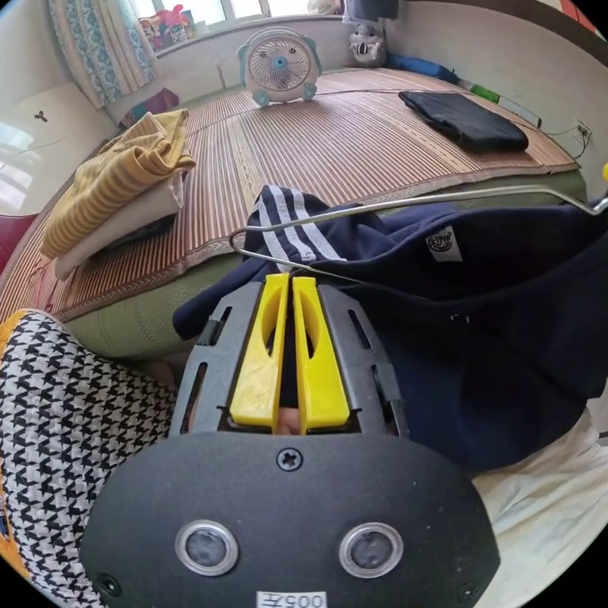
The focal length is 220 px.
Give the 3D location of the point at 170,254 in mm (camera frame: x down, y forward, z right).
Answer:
(-76, 308, -211)

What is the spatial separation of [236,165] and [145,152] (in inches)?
8.39

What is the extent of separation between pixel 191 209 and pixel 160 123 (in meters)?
0.215

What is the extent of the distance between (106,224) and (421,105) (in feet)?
2.432

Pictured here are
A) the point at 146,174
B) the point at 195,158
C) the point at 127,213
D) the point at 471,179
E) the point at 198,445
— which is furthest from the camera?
the point at 195,158

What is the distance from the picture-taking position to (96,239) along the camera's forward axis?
0.840ft

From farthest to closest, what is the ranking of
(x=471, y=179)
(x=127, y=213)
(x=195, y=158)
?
(x=195, y=158) → (x=471, y=179) → (x=127, y=213)

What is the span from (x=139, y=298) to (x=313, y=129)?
0.520 metres

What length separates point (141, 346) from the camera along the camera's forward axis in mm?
293

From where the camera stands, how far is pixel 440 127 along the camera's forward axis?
0.364 metres

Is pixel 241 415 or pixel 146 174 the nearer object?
pixel 241 415

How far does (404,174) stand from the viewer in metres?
0.328

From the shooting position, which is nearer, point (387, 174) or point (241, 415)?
point (241, 415)

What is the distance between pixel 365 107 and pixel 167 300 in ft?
2.357

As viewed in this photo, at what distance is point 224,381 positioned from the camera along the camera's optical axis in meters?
0.071

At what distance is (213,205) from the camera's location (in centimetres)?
33.0

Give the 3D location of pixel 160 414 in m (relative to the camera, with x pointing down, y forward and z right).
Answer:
(0.222, 0.354, -0.276)

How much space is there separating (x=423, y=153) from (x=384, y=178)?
5.65 inches

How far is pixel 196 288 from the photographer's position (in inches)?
11.32

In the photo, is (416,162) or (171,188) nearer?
(171,188)

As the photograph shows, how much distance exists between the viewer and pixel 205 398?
0.065 m

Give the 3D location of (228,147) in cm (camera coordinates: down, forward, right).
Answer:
(-37.2, 43.2, -17.8)

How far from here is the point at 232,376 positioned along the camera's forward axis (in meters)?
0.073
